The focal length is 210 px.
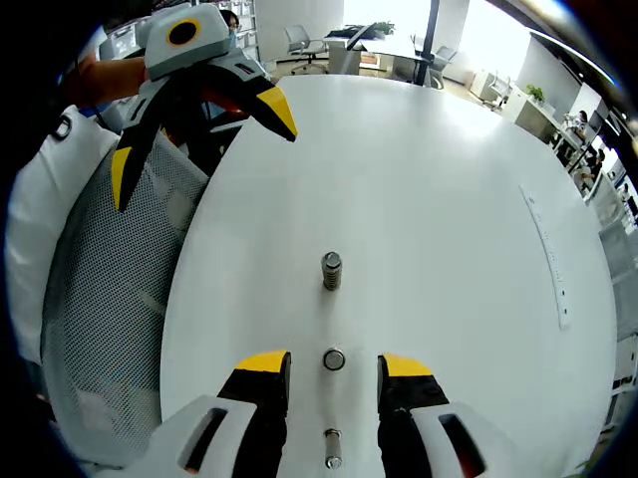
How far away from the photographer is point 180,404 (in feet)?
0.474

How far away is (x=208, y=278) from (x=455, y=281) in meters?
0.275

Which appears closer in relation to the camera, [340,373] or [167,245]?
[340,373]

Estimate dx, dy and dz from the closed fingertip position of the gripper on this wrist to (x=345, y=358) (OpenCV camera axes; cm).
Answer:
(1.1, 3.2, 5.2)

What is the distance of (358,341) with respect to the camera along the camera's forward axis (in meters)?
0.184

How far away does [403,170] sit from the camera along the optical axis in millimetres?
276

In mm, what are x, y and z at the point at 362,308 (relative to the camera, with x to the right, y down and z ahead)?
(32, 50, 197)

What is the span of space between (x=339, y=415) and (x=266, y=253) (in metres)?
0.180

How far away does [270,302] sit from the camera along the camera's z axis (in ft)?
0.652

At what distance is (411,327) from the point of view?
0.617 feet

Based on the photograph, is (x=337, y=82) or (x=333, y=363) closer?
(x=333, y=363)

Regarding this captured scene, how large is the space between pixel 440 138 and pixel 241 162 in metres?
0.362

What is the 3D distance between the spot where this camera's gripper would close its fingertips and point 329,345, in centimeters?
6.0

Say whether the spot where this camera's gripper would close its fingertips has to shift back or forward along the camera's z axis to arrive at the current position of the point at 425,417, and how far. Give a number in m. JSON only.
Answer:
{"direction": "back", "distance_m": 0.075}

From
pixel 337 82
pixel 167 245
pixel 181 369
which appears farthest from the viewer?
pixel 337 82

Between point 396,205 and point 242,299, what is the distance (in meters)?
0.207

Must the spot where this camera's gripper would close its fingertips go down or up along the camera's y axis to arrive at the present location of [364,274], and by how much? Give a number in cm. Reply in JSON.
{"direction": "up", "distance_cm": 4.3}

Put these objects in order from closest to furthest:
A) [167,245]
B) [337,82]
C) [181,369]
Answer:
[181,369]
[167,245]
[337,82]

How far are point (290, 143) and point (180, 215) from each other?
0.658ft

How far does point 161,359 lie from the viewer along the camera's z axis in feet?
0.539

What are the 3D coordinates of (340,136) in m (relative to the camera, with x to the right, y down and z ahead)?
(0.019, -0.196, 0.309)

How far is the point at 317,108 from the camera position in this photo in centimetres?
35.8

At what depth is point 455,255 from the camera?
0.723 ft

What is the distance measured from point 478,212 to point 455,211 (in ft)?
0.157

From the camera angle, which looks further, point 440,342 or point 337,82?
point 337,82

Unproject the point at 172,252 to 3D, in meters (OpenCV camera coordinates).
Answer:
(-0.212, -0.005, 0.232)

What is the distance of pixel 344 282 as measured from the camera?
0.683 ft
